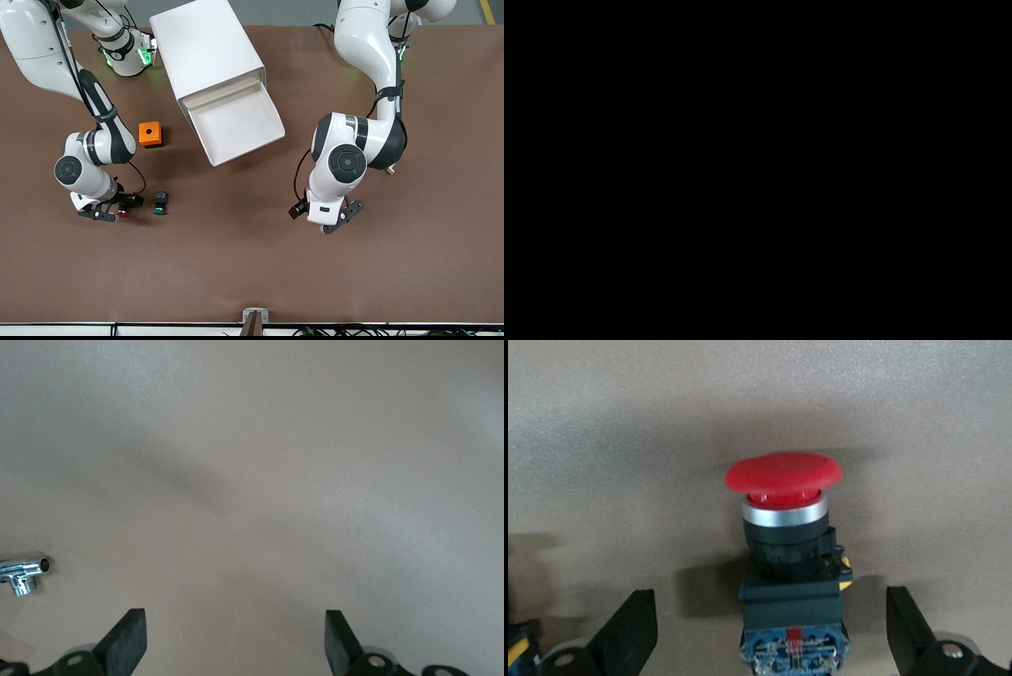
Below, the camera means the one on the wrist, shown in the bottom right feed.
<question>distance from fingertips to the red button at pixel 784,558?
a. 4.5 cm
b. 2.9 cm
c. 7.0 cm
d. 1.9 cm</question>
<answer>a</answer>
